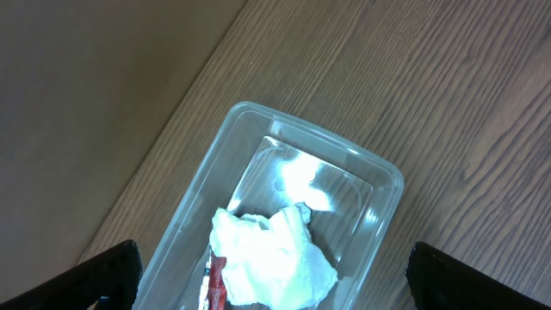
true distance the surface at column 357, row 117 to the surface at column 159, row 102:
0.273 m
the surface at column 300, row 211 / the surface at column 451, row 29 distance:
0.304 m
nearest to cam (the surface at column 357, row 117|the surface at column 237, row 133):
the surface at column 237, row 133
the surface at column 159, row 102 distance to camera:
0.393 m
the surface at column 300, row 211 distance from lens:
0.337 m
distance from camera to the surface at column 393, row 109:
0.355 m
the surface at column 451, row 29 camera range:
0.358 m
